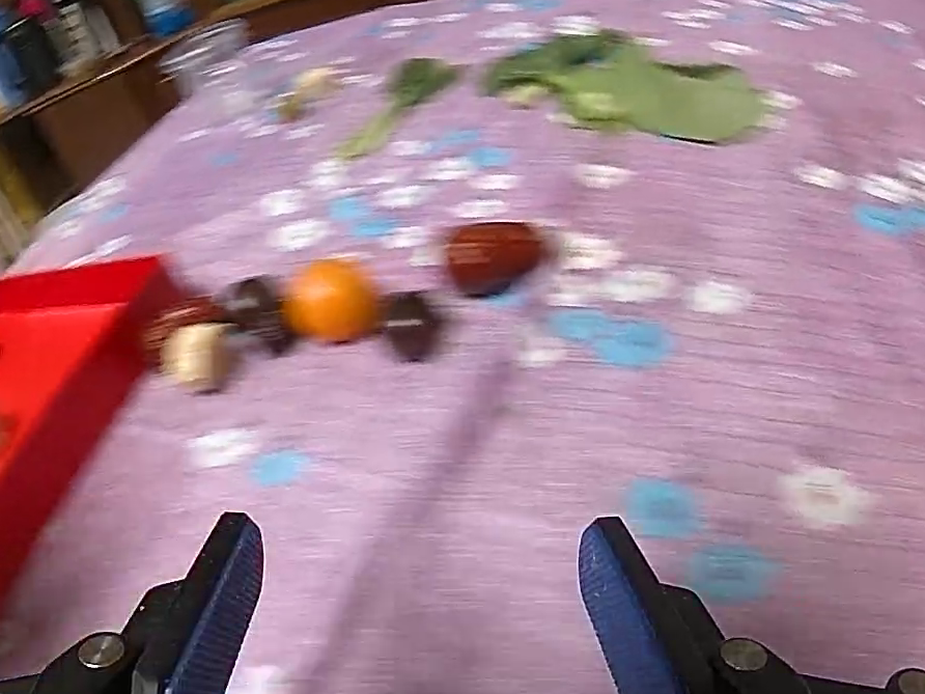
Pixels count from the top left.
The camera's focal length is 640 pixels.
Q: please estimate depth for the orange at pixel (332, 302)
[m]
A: The orange at pixel (332, 302) appears at a camera distance of 0.255 m.
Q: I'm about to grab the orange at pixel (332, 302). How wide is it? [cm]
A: In reality, the orange at pixel (332, 302) is 4.0 cm wide.
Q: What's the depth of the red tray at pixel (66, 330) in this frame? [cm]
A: The red tray at pixel (66, 330) is at a depth of 35.8 cm.
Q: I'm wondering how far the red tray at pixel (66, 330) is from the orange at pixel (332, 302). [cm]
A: The vector from the orange at pixel (332, 302) to the red tray at pixel (66, 330) has a length of 21.3 cm.
